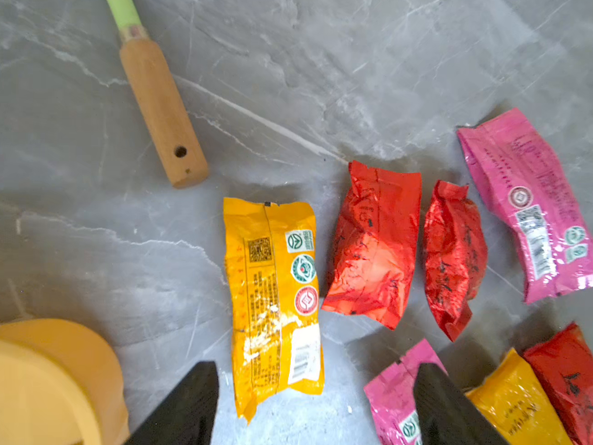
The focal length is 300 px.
From the viewpoint of this photo, the wooden handle at <155, 98> is 172mm away.
In this image, the depth of point <171, 255> is roughly 194mm.
Between point <164, 284> and point <262, 269>, the object deeper in the scene is point <164, 284>.
